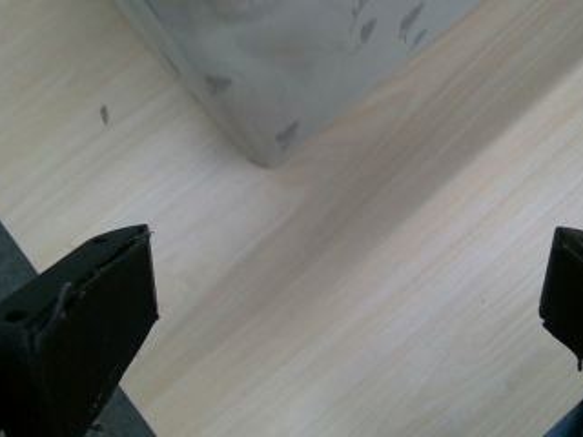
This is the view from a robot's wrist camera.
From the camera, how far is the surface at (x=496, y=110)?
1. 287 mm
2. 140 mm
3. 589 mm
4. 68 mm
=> 1.
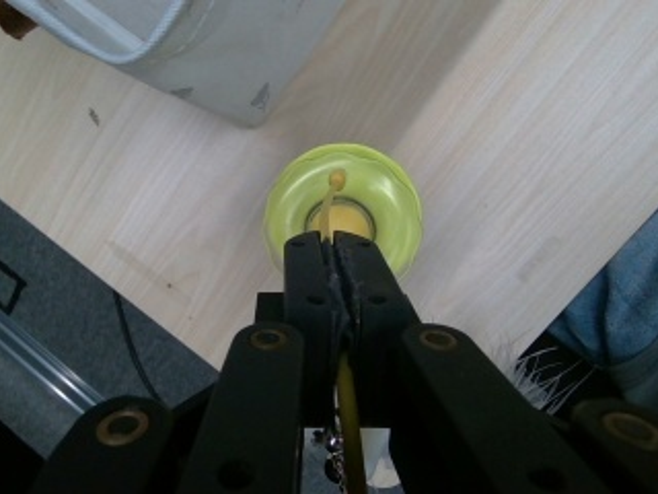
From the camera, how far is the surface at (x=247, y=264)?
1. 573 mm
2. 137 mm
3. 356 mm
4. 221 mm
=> 3.
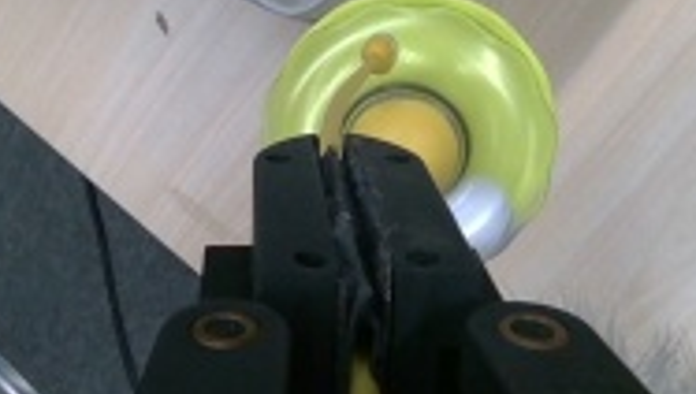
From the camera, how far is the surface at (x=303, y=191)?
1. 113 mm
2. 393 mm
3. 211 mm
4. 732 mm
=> 1.
